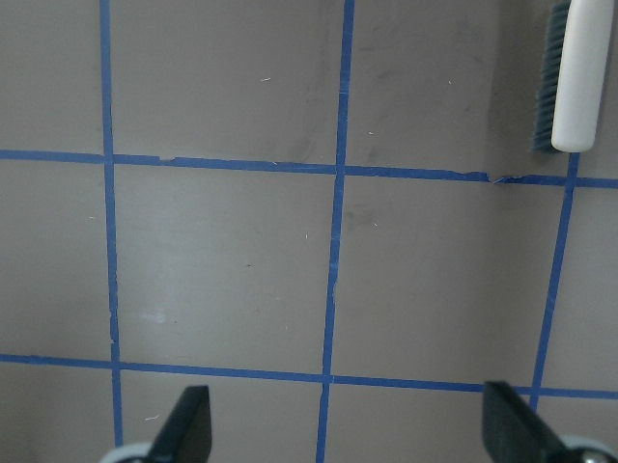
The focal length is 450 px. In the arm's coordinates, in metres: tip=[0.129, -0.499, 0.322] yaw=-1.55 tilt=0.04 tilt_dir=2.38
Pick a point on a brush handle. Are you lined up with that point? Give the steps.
Brush handle: pixel (589, 23)
Where the gripper would land: (333, 246)
Offset right in the picture ≈ 0.219 m
Offset up in the picture ≈ 0.199 m
Picture right, in the arm's axes = (cos(yaw), sin(yaw)) = (cos(-1.55), sin(-1.55)) = (0.021, -1.000)
Picture up, in the arm's axes = (-sin(yaw), cos(yaw)) = (1.000, 0.021)
Move = offset right * picture right + offset up * picture up = 0.219 * (0.021, -1.000) + 0.199 * (1.000, 0.021) = (0.204, -0.215) m
New position = tip + move = (0.129, -0.499) + (0.204, -0.215) = (0.333, -0.714) m
Distance to move = sqrt(0.204^2 + (-0.215)^2) = 0.296 m
Lined up (within 0.02 m)? 0.296 >= 0.02, so no
